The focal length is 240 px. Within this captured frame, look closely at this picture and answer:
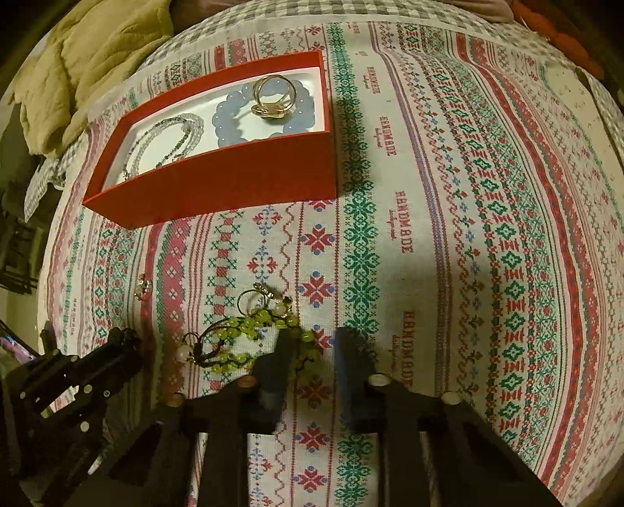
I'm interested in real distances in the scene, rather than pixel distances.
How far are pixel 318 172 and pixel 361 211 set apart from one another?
0.035m

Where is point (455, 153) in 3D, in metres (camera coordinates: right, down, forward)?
(0.097, -0.083, 0.128)

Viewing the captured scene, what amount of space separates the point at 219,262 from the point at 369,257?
0.087m

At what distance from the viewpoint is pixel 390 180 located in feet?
0.442

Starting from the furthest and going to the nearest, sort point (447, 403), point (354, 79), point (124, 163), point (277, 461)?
point (354, 79) > point (124, 163) > point (277, 461) > point (447, 403)

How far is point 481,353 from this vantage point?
102 millimetres

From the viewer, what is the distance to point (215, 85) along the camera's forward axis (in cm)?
12.6

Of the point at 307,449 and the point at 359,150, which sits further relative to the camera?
the point at 359,150

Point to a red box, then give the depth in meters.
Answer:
[218, 187], 0.122 meters

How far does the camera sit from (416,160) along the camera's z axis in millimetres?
134

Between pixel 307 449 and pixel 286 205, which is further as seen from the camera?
pixel 286 205

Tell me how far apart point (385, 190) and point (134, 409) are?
235 millimetres

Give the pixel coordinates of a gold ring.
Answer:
(272, 97)

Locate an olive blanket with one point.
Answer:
(97, 51)

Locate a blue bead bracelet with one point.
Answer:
[233,121]

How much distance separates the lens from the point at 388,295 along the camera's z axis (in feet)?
0.386

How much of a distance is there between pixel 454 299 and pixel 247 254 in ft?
0.388

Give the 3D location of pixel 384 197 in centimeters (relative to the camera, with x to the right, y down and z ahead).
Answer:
(4.2, -4.5, 13.3)

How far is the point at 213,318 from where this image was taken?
0.131 meters

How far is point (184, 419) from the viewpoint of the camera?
60 mm

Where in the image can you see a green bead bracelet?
(242, 330)

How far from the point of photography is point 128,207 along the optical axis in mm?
126
